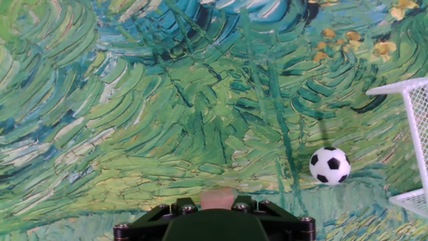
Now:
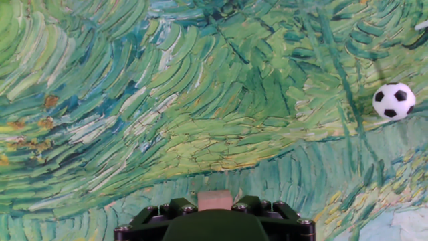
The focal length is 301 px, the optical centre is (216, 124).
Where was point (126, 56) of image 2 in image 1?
[68, 85]
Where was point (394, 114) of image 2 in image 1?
[326, 180]
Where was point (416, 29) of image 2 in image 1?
[367, 93]
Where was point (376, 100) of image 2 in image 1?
[312, 162]
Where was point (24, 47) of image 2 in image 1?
out of view
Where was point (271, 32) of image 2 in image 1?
[218, 79]
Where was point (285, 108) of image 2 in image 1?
[222, 156]
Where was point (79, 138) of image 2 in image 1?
[11, 161]
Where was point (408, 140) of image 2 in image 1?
[344, 204]
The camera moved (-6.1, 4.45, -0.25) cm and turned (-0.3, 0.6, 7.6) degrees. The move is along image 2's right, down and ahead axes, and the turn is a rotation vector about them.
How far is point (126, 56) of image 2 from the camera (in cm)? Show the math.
In image 1: (68, 85)
Lens distortion: small
Without the rotation = (68, 85) rotated by (0.3, -0.6, -7.6) degrees = (60, 103)
Disparity in x = 60 − 126 = -66 px
Pixels from centre = 60 − 216 = -156 px
Depth = (focal length × move right − pixels from centre × move ahead) / disparity = (301 × (-6.1) − (-156) × (-0.25)) / (-66) = (-1836.1 − 39) / (-66) = -1875.1 / (-66) = 28.4 cm
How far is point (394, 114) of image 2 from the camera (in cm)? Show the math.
In image 1: (326, 180)
Lens distortion: small
Without the rotation = (326, 180) rotated by (0.3, -0.6, -7.6) degrees = (329, 163)
Disparity in x = 329 − 394 = -65 px
Pixels from centre = 329 − 216 = 113 px
Depth = (focal length × move right − pixels from centre × move ahead) / disparity = (301 × (-6.1) − 113 × (-0.25)) / (-65) = (-1836.1 − (-28.25)) / (-65) = -1807.85 / (-65) = 27.8 cm
